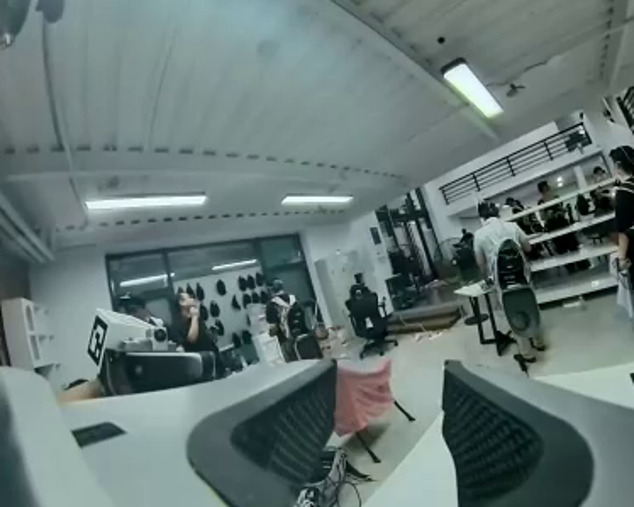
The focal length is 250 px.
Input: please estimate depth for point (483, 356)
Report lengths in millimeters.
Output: 2330
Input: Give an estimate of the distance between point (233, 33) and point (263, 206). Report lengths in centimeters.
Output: 320.7
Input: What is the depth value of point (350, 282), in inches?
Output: 200.3
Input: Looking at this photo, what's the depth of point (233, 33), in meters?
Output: 1.347
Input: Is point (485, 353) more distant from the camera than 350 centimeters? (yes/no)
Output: no
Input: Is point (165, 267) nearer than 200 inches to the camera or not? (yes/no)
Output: yes
